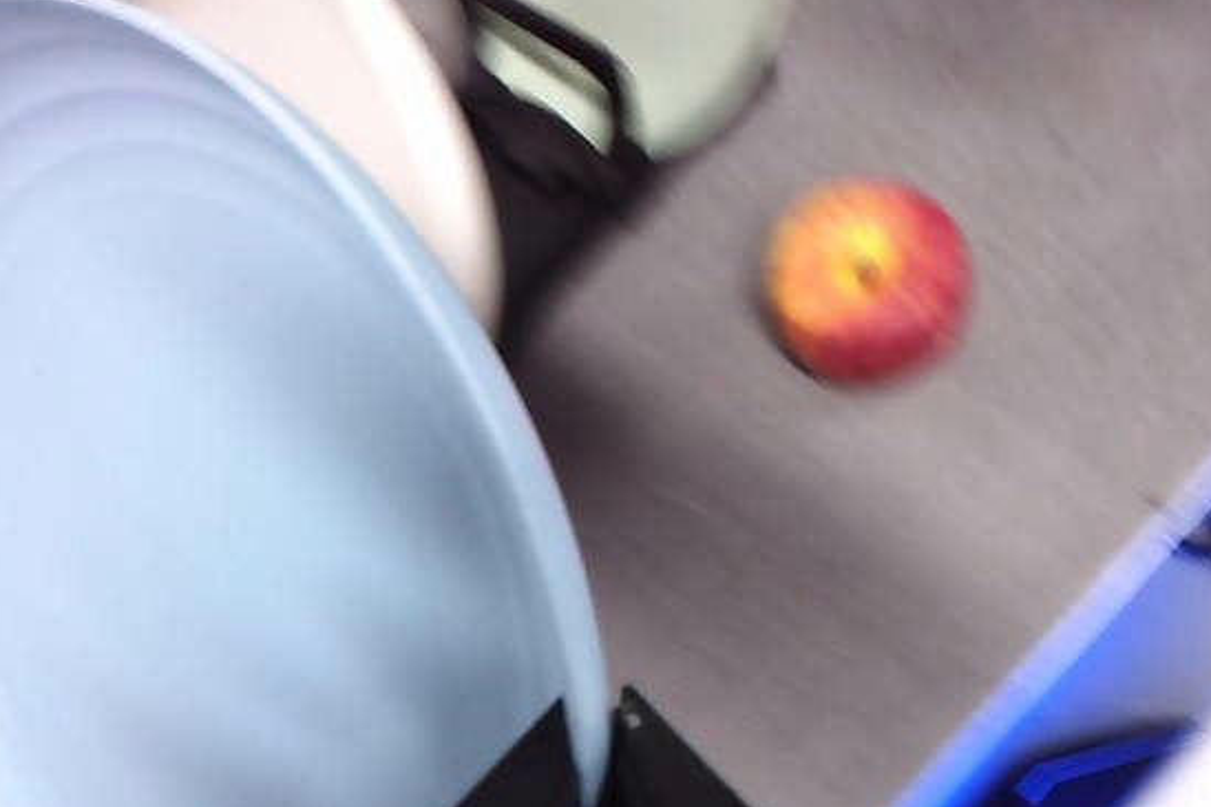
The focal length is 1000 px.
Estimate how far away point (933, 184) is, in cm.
43.0
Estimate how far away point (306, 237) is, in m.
0.14
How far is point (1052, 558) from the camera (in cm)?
36.8
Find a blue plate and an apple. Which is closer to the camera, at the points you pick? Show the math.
Blue plate: at (188, 496), depth ≈ 17.2 cm
Apple: at (869, 281), depth ≈ 36.3 cm
Comparison: 17.2 < 36.3
Closer to the camera: blue plate
